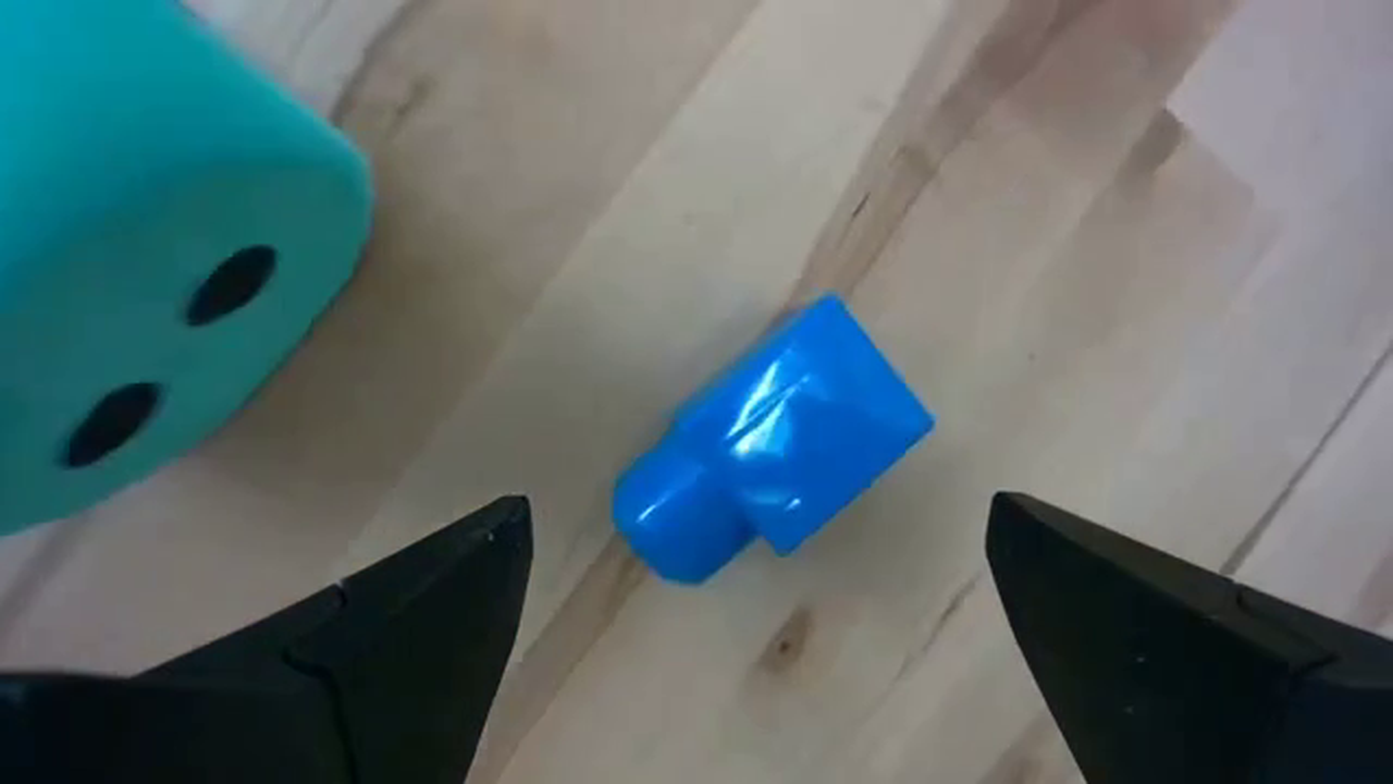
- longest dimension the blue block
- 0.059 m
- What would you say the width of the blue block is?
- 0.033 m
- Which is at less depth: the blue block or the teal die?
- the teal die
